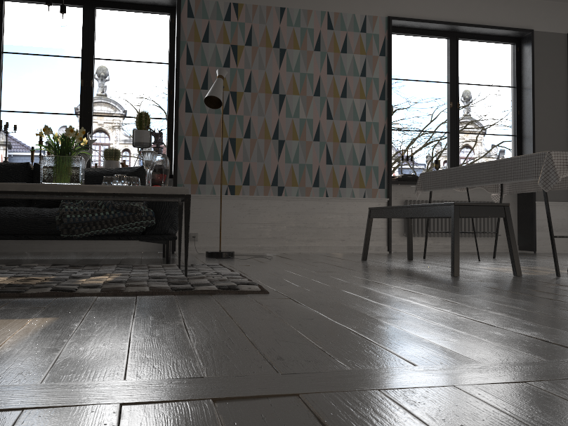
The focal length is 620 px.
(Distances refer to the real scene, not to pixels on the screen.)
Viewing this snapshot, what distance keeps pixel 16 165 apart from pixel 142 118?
153 cm

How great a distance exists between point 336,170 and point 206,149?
4.61ft

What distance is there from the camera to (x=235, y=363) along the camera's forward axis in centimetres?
142

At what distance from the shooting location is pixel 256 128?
21.3 feet

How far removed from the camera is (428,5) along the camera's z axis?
693cm

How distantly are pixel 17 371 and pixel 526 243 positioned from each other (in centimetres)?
686

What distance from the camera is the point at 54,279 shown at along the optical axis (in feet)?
10.4

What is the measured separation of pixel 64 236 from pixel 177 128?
218cm

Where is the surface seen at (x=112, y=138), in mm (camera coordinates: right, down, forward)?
(-9944, -4331, 36093)

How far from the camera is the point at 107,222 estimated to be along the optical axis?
4.47 meters

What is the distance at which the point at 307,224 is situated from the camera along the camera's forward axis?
659 centimetres

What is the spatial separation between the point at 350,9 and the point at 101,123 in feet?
103

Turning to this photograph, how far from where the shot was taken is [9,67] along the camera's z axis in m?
34.9

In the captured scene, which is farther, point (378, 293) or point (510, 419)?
point (378, 293)

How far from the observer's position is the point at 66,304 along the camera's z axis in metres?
2.36

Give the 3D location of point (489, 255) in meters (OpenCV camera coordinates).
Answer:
(2.17, 0.44, 6.54)

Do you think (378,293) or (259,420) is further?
(378,293)

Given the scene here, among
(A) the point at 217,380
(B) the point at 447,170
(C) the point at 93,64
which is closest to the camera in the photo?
(A) the point at 217,380

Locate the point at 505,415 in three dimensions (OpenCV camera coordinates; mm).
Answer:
(370, 338, 1047)

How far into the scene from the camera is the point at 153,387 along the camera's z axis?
3.95 ft

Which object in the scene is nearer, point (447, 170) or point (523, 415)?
point (523, 415)

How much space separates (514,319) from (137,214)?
10.1 ft

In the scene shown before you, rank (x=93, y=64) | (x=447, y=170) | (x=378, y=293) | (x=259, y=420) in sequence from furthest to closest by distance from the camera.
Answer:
(x=93, y=64) > (x=447, y=170) > (x=378, y=293) > (x=259, y=420)
